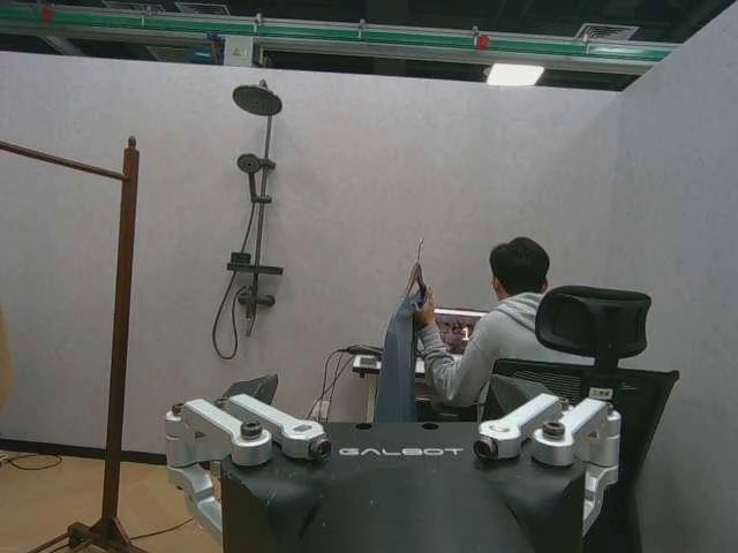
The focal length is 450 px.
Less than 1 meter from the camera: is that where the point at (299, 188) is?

No.

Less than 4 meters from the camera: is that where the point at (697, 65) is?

Yes.

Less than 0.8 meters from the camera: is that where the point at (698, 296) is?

No.

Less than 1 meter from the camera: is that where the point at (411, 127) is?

No.

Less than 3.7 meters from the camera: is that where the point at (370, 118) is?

Yes.

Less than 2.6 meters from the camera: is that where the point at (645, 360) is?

Yes.

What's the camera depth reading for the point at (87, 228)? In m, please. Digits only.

2.35

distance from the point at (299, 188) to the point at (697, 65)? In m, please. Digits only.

1.74

